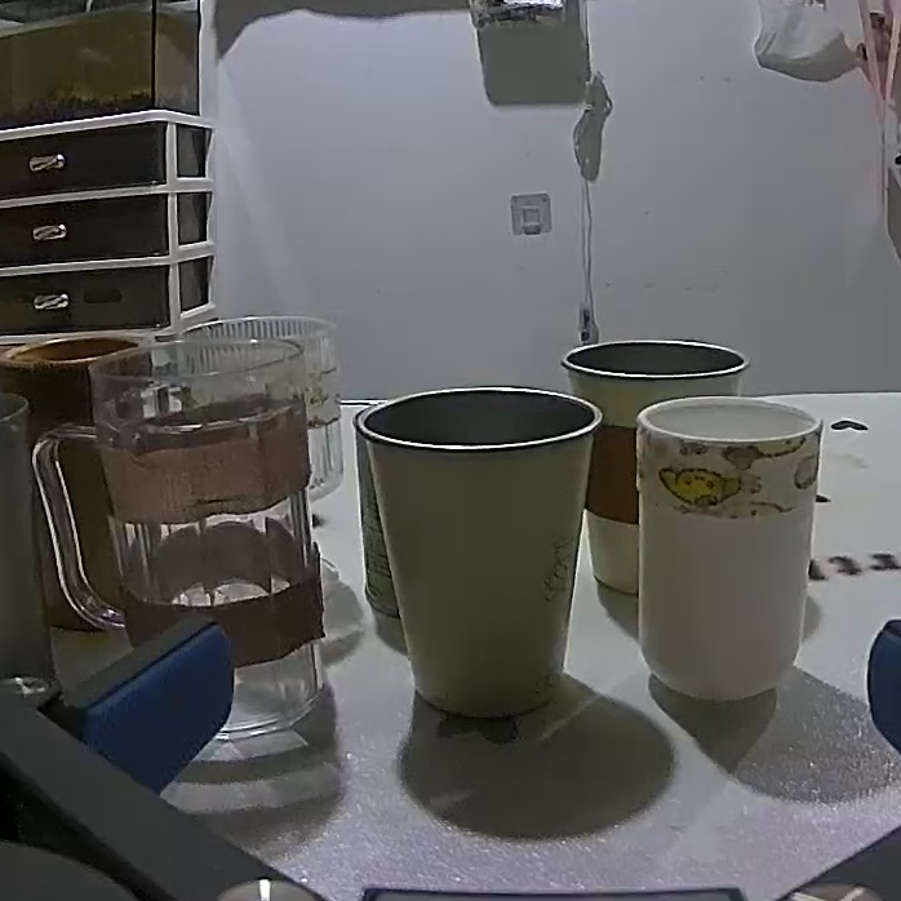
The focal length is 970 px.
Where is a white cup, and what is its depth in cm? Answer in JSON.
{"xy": [728, 471], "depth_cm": 29.8}
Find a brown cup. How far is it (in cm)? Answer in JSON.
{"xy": [47, 372], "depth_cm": 34.9}
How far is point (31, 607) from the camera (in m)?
0.32
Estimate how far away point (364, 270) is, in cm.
135.2
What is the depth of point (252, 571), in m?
0.30
